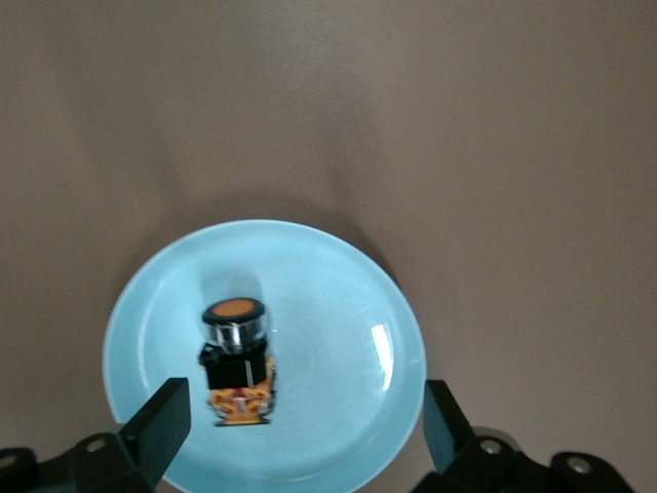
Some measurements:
| distance from camera to the switch at (x=237, y=353) | 21.8 cm |
| the plate at (x=395, y=328) camera depth | 23.9 cm |
| viewer distance to the spot at (x=318, y=60) | 21.4 cm |
| est. distance the switch at (x=237, y=353) to the plate at (x=395, y=328) | 9.3 cm |
